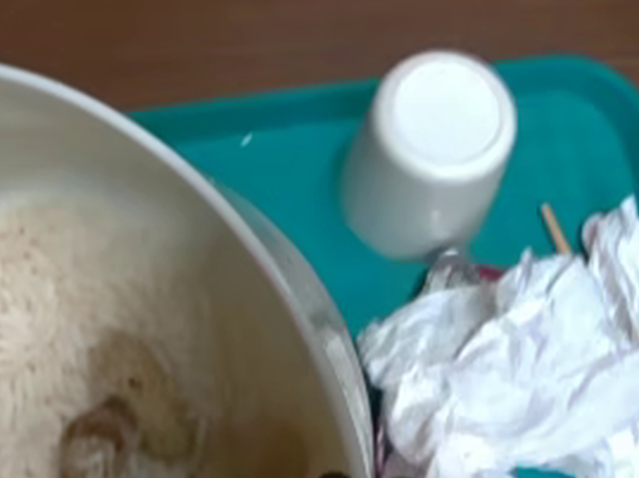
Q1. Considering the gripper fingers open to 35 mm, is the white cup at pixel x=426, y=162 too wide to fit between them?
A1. yes

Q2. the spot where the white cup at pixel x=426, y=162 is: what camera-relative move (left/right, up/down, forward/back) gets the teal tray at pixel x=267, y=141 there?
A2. 72 mm right / 19 mm down / 85 mm back

